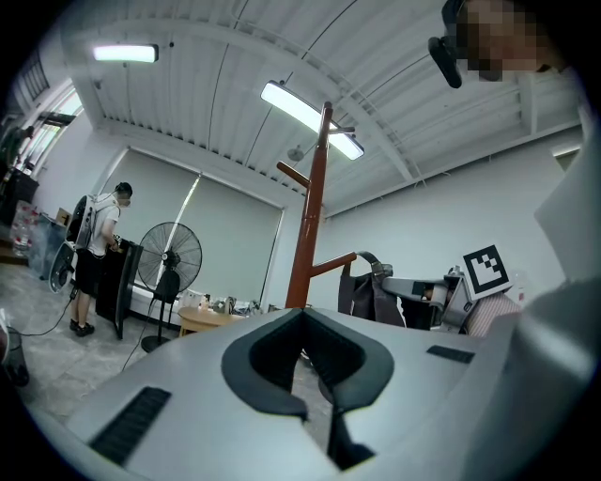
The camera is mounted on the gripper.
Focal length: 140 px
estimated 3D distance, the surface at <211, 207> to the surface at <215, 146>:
1.1 metres
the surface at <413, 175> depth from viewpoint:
1.6 metres
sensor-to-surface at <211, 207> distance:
2.2 metres
